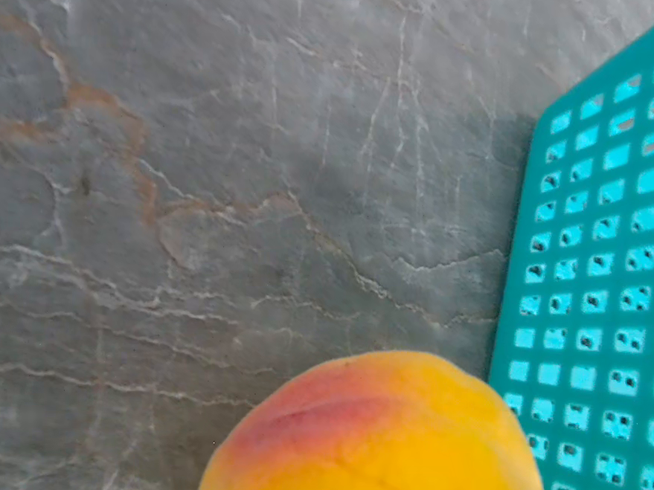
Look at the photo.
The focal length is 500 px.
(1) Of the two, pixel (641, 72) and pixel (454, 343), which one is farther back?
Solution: pixel (454, 343)
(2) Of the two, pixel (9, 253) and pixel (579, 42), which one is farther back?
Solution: pixel (579, 42)
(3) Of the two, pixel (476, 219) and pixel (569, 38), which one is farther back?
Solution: pixel (569, 38)
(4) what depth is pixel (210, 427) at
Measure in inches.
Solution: 4.9 inches
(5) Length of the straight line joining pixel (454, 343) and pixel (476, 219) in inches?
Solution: 1.7 inches
